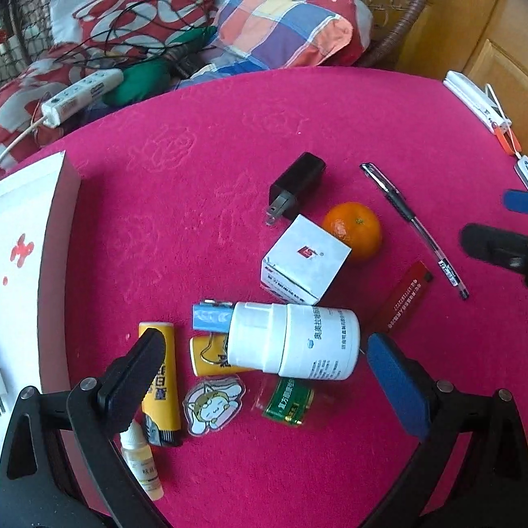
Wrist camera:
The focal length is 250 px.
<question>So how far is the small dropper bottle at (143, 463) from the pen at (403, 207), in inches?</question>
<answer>10.3 in</answer>
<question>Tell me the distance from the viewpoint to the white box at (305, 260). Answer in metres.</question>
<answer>0.113 m</answer>
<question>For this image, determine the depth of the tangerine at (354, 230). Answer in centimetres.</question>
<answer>14.3 cm</answer>
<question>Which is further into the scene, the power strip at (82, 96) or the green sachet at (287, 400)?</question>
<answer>the power strip</answer>
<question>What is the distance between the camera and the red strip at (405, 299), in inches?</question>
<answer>5.8 in</answer>
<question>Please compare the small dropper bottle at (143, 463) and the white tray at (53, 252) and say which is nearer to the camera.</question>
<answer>the small dropper bottle</answer>
